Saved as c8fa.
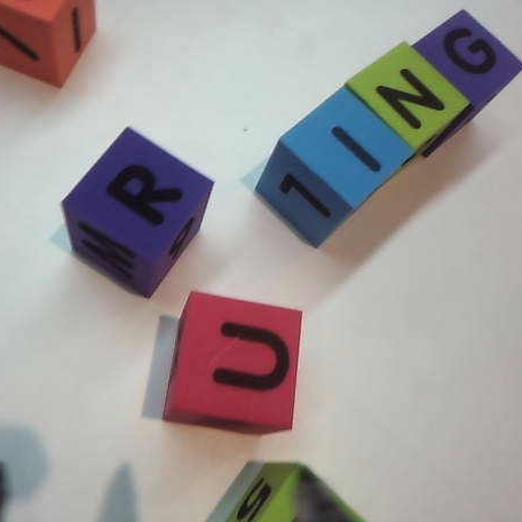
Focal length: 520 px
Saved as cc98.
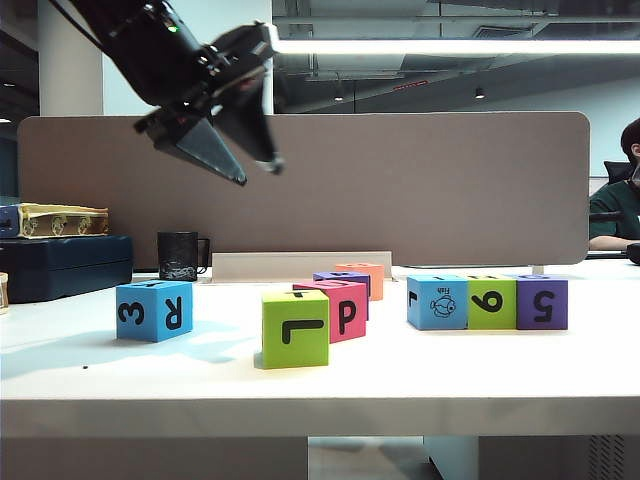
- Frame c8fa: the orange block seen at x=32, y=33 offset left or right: Left: 80 mm
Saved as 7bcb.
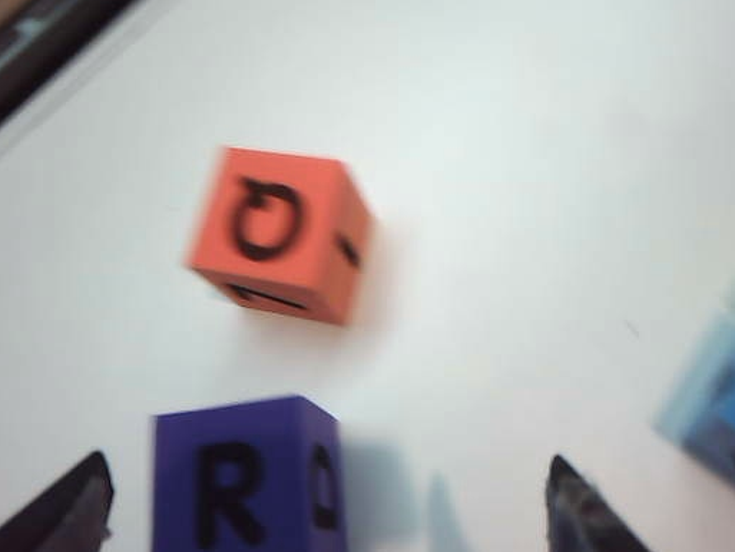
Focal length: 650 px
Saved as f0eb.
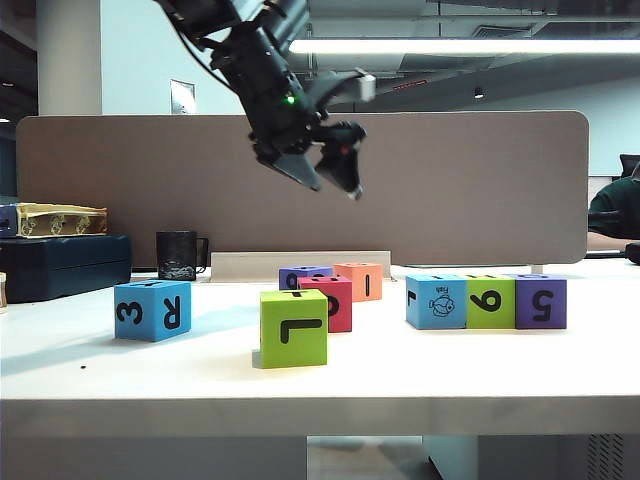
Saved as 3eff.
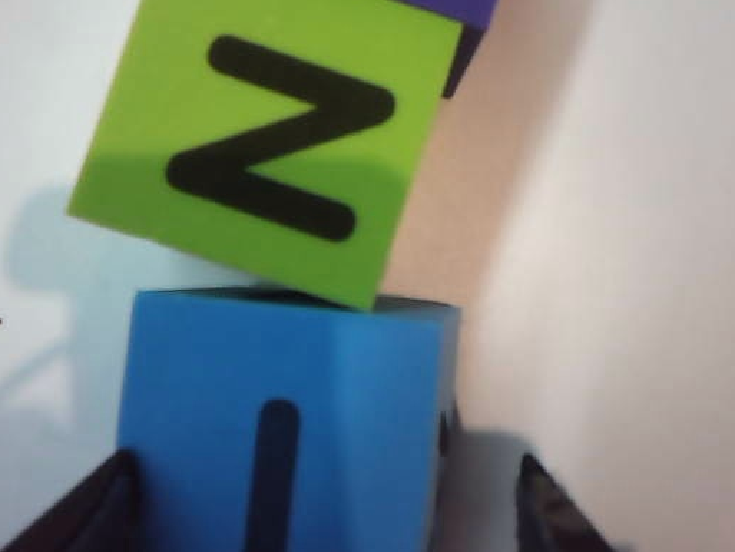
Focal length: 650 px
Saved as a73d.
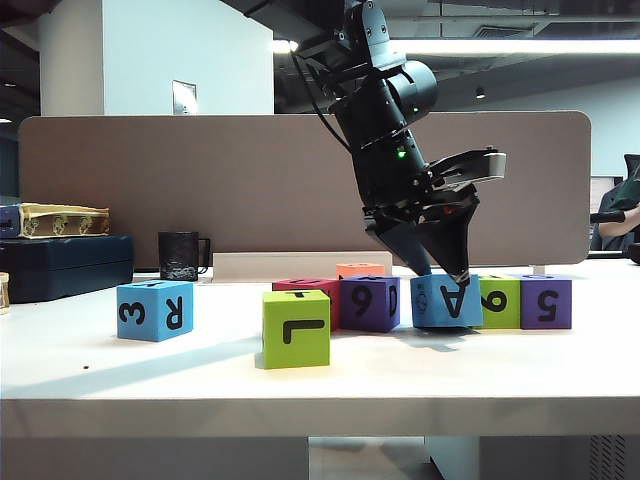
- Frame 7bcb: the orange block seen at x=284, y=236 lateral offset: Left: 29 mm
